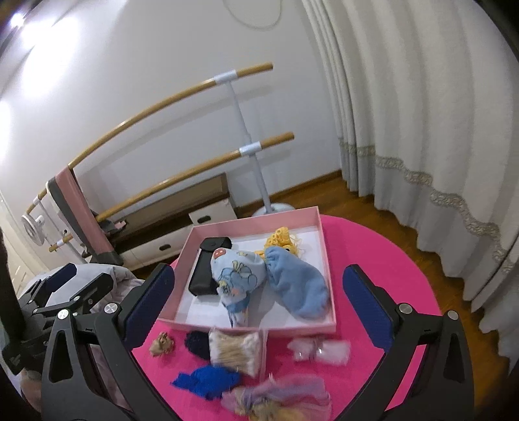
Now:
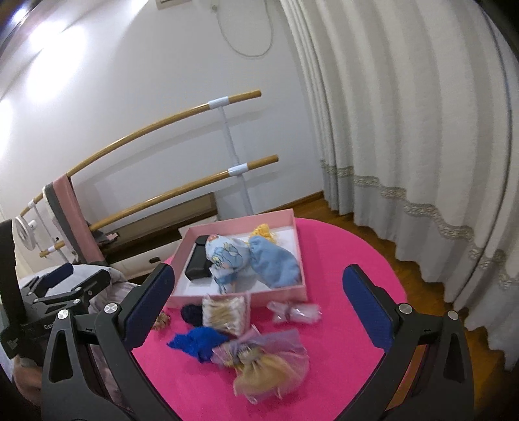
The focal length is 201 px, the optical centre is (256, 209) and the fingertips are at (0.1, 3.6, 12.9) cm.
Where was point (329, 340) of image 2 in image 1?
[357, 380]
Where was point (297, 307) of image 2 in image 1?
[324, 346]
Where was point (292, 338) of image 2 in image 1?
[315, 387]
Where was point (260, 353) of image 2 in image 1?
[277, 406]
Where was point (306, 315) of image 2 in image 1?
[334, 356]
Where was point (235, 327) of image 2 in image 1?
[249, 367]
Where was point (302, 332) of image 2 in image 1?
[326, 373]
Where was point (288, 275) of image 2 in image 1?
[314, 300]
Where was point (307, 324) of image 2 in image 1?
[334, 365]
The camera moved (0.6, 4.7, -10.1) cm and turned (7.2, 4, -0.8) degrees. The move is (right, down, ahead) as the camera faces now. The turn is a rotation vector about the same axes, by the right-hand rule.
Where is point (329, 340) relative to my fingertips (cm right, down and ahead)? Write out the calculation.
Match in image 1: (357, 380)
Lens distortion: too large to triangulate
Depth by eye ~ 24.0 cm
Right of the camera ~ 10.9 cm
Down from the camera ~ 19.8 cm
From the fingertips = (right, down, depth) - fingertips = (10.9, 19.8, 24.0) - (0.1, 3.6, 12.9) = (10.8, 16.2, 11.1) cm
Between the fingers? no
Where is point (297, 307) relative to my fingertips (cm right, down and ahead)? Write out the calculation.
Match in image 1: (324, 346)
Lens distortion: too large to triangulate
Depth by eye ~ 28.0 cm
Right of the camera ~ 6.3 cm
Down from the camera ~ 15.2 cm
From the fingertips = (right, down, depth) - fingertips = (6.3, 15.2, 28.0) - (0.1, 3.6, 12.9) = (6.2, 11.6, 15.1) cm
Between the fingers? no
